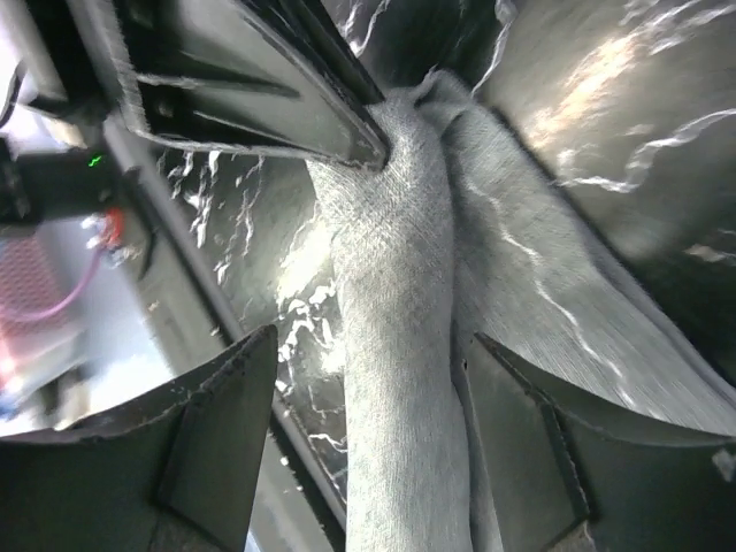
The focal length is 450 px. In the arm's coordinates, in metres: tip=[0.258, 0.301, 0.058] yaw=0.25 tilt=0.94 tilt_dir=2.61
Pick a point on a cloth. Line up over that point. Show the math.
Cloth: at (455, 242)
Spot straight below the gripper: (399, 326)
Error right in the picture ≈ 0.000 m
Error up in the picture ≈ 0.026 m
Picture right, in the arm's axes = (cos(yaw), sin(yaw)) = (cos(0.25), sin(0.25)) = (0.969, 0.247)
Picture up, in the arm's axes = (-sin(yaw), cos(yaw)) = (-0.247, 0.969)
Move = error right * picture right + error up * picture up = 0.000 * (0.969, 0.247) + 0.026 * (-0.247, 0.969) = (-0.006, 0.025) m
Goal = tip + move = (0.258, 0.301) + (-0.006, 0.025) = (0.252, 0.326) m
Distance to move = sqrt((-0.006)^2 + 0.025^2) = 0.026 m
Already lined up (within 0.02 m)? 0.026 >= 0.02, so no
